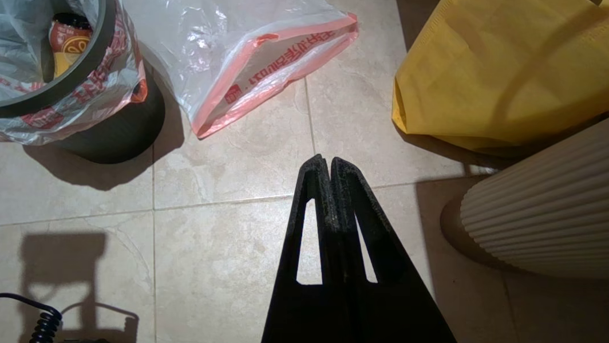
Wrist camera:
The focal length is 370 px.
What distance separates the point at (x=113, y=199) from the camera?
668 mm
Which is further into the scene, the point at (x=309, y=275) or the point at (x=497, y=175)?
the point at (x=309, y=275)
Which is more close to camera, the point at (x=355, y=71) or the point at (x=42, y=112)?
the point at (x=42, y=112)
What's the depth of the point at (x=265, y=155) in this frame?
696 mm
